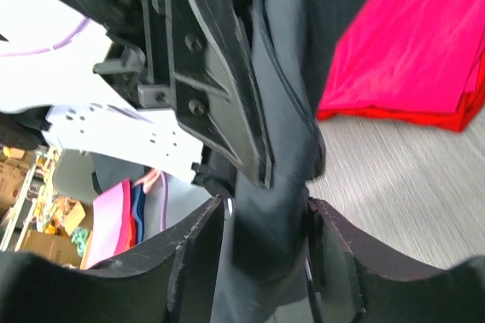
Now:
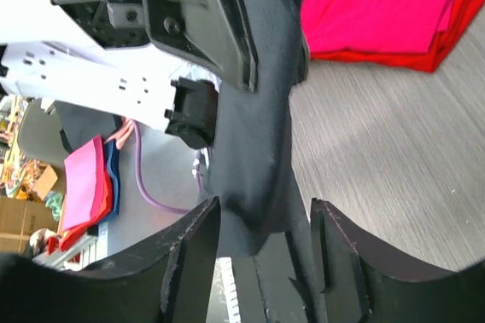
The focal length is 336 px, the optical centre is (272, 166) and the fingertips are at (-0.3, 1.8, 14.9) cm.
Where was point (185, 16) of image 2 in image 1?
[209, 102]
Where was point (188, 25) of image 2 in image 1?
[211, 109]
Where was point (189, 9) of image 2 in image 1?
[212, 98]
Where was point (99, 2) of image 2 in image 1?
[134, 72]
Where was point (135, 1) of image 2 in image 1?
[164, 83]
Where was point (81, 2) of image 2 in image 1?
[118, 72]
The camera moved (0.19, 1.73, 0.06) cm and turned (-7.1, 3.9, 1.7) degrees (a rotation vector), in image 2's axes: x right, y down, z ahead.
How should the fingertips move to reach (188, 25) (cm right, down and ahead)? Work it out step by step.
Same point in image 1: (211, 109)
Lens distortion: small
Corrected for the turn = (211, 109) rotated by (7.1, -3.9, -1.7) degrees = (182, 66)
Shift in y = 66 - 25 = 41 px
Pixels from centre = 66 - 166 = -100 px
Depth = (focal length * move down - pixels from centre * move ahead) / shift = (336 * 1.73 - (-100) * 0.06) / 41 = (581.28 - (-6)) / 41 = 587.28 / 41 = 14.3 cm
Right of the camera = (x - centre x) * depth / focal length = (188 - 272) * 14.3 / 336 = -3.6 cm
Down from the camera = (y - centre y) * depth / focal length = (25 - 166) * 14.3 / 336 = -6.0 cm
Offset = (right, down, depth) - fingertips = (-3.6, -6.0, 14.3) - (-0.3, 1.8, 14.9) = (-3.3, -7.8, -0.6) cm
Between the fingers? no
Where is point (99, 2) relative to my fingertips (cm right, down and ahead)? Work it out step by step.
Same point in image 1: (134, 72)
Lens distortion: small, but there's too little parallax to triangulate reliably
Estimated depth ~ 24.5 cm
Right of the camera ~ -12.8 cm
Down from the camera ~ -12.2 cm
Offset = (right, down, depth) - fingertips = (-12.8, -12.2, 24.5) - (-0.3, 1.8, 14.9) = (-12.5, -14.0, 9.6) cm
Between the fingers? no
